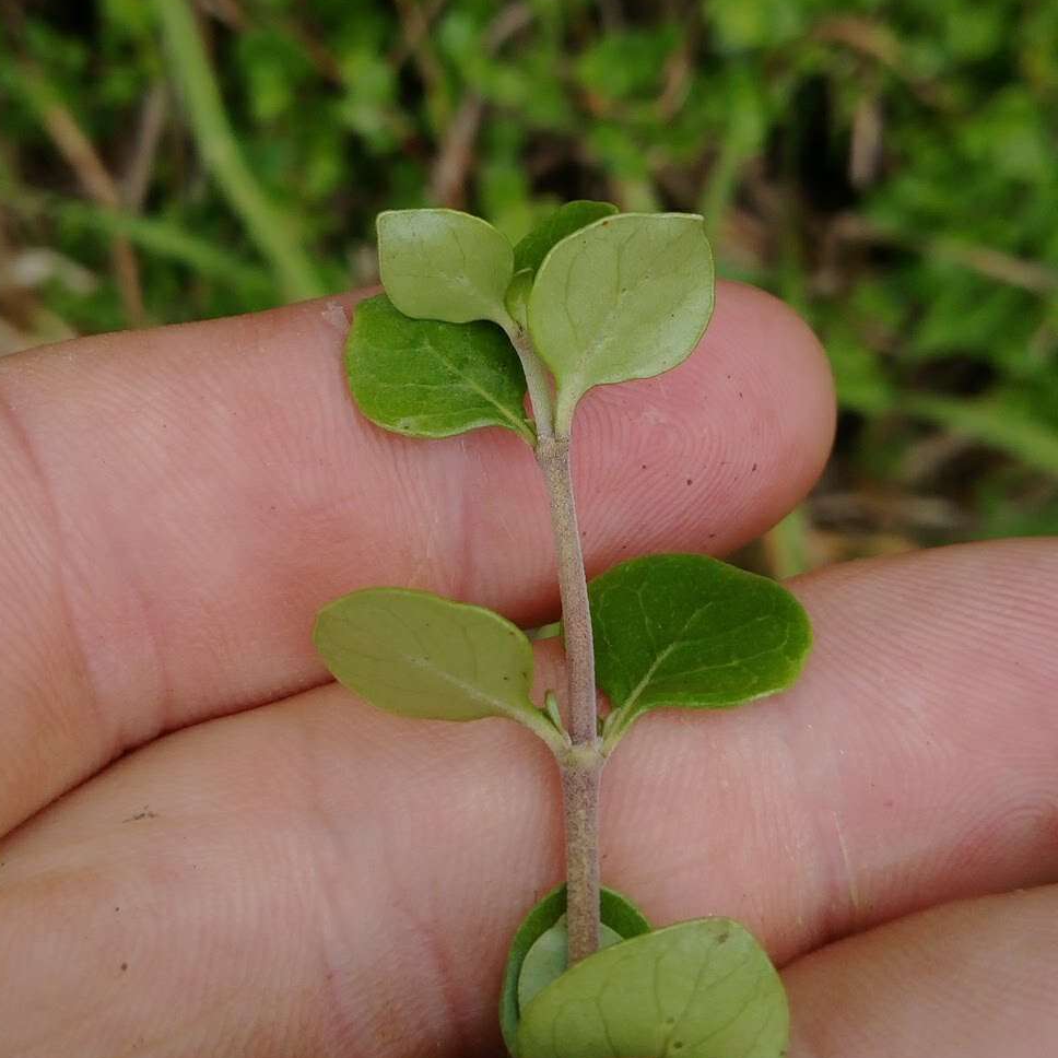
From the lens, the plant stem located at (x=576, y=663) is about 131 mm away.
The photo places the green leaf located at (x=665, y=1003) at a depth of 119 mm.
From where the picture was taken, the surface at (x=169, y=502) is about 145 mm away.
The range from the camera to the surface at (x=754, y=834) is 143 mm.
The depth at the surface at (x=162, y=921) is 138 mm.
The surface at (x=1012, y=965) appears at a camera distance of 135 mm.
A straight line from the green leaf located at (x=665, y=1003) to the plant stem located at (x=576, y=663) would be 21 mm long.
